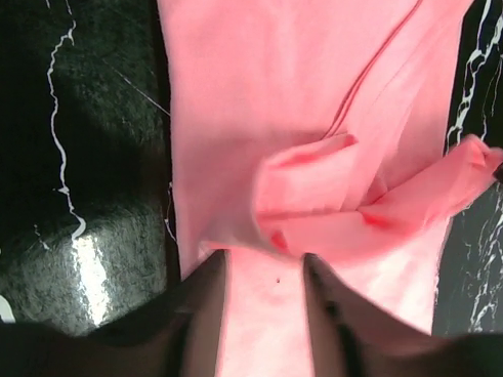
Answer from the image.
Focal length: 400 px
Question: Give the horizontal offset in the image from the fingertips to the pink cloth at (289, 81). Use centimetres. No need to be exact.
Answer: right: 1

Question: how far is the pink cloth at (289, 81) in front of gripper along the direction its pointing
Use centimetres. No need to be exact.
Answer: 9

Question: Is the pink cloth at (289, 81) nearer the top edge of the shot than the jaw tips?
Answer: yes

